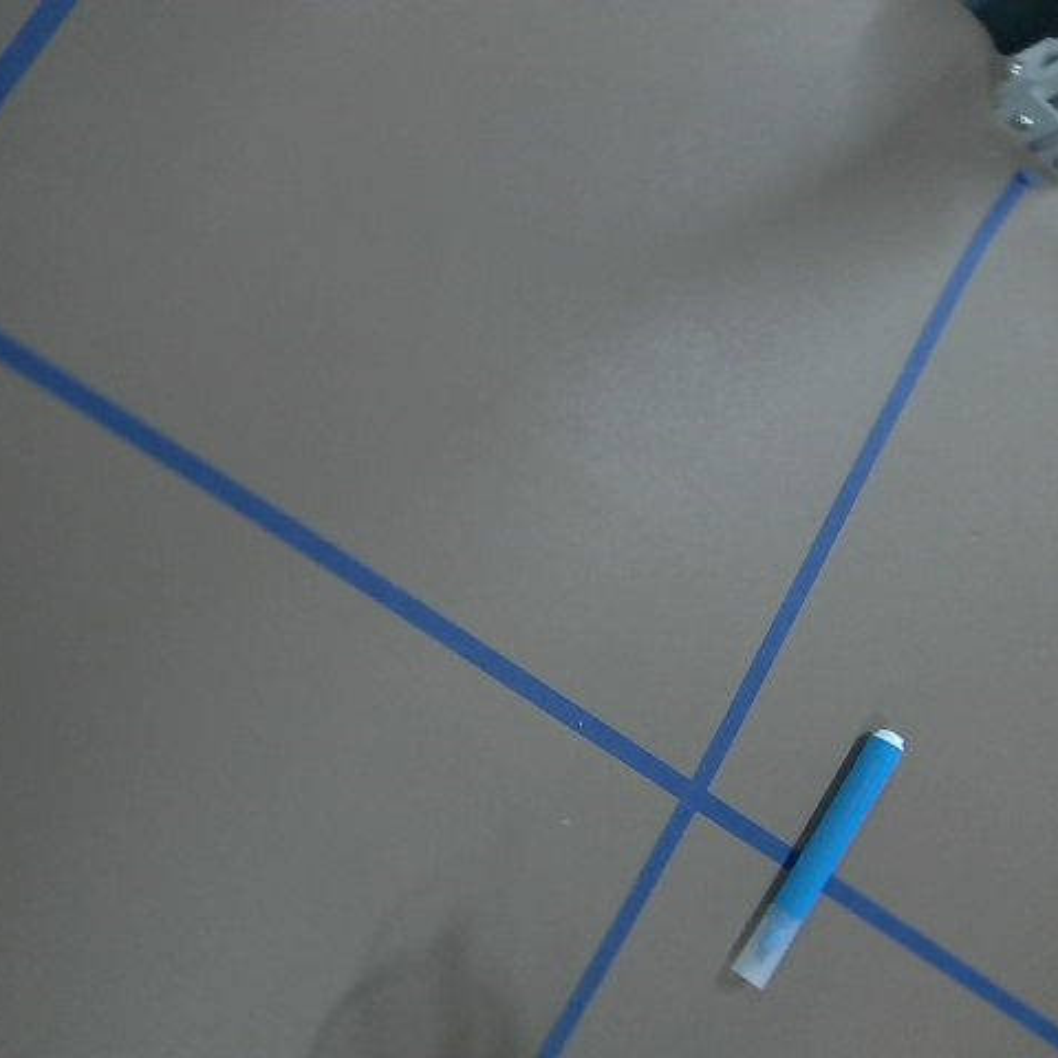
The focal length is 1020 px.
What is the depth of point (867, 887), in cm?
49.1
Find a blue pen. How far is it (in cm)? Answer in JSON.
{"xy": [880, 754], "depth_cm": 48.0}
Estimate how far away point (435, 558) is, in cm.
42.7
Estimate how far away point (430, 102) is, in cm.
42.7
